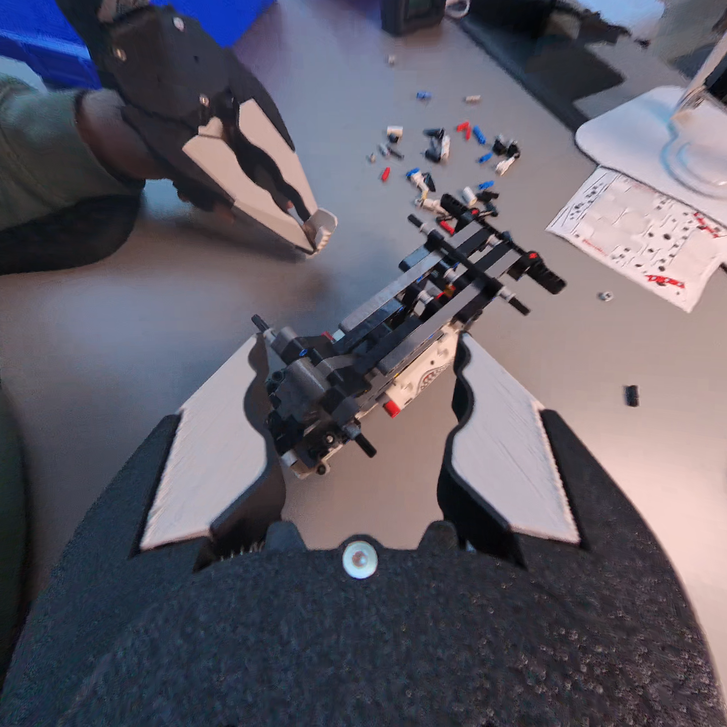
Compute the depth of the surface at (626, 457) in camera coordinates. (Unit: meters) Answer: 0.216 m.
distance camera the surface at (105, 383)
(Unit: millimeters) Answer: 237 mm.
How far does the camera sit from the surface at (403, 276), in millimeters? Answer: 185 mm.
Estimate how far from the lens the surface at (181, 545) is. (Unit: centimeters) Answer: 5.8 cm.
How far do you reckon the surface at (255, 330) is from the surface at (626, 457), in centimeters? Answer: 29.3 cm.
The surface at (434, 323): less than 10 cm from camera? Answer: No.
